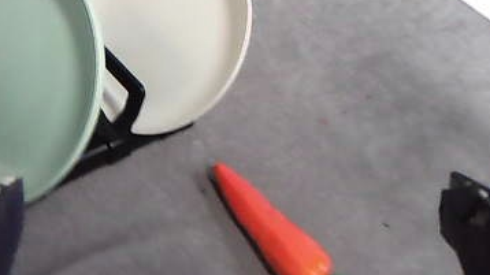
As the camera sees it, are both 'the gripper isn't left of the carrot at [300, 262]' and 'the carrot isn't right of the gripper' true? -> no
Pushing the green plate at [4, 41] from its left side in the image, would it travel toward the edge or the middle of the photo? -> the middle
